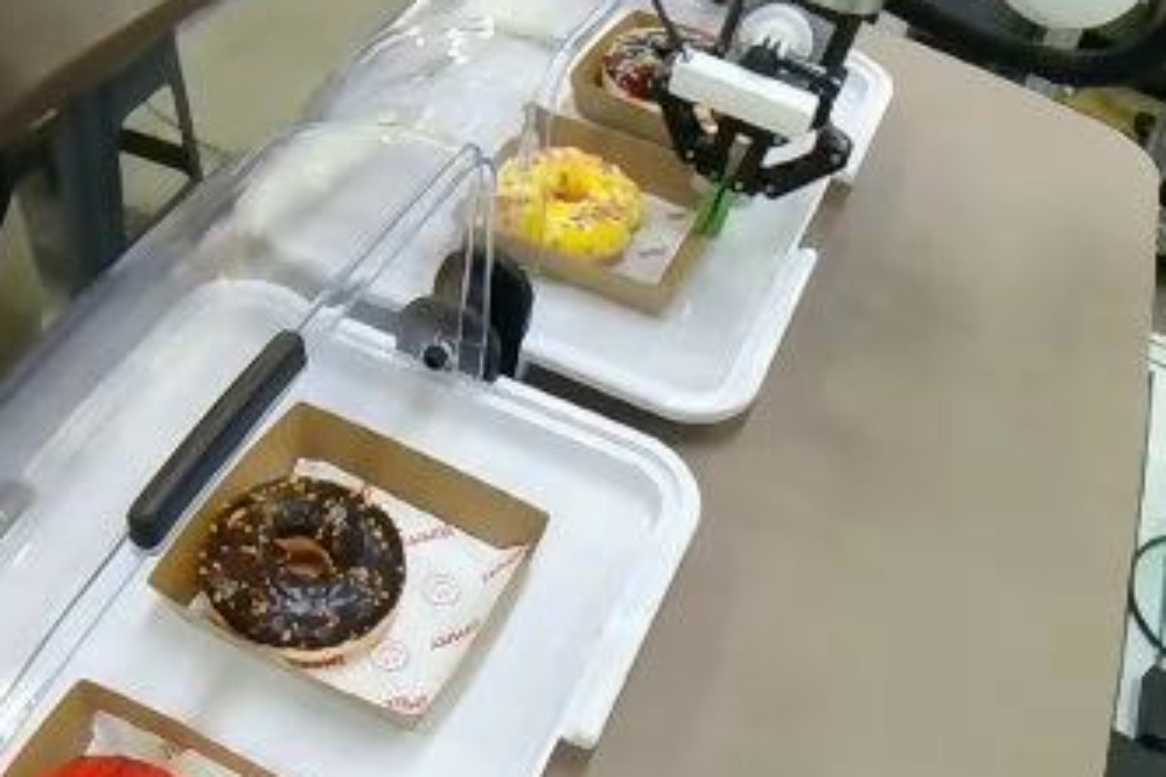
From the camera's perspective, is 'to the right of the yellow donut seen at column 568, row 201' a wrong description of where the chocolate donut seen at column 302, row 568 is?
yes
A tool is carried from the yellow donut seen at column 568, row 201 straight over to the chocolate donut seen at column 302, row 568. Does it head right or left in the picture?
left
